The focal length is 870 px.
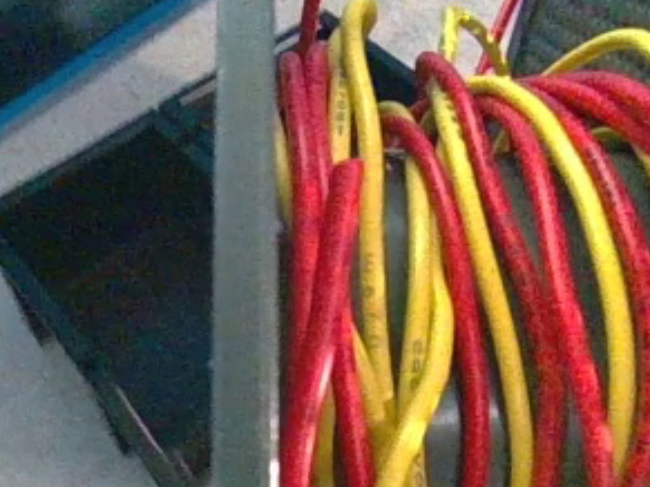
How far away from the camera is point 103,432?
438mm

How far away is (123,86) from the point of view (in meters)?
0.62

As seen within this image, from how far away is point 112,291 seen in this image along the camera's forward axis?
0.50m

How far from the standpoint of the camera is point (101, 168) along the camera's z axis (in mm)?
471

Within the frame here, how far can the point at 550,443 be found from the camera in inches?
4.13

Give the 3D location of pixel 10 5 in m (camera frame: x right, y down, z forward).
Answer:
(-0.214, -0.161, 0.594)

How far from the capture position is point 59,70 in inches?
25.59

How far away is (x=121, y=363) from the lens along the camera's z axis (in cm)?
46.3

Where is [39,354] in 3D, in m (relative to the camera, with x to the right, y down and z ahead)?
(-0.160, 0.061, 0.471)

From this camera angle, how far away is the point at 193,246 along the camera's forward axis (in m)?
0.51

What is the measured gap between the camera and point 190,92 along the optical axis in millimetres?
487

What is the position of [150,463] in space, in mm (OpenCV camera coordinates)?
(-77, 98, 374)
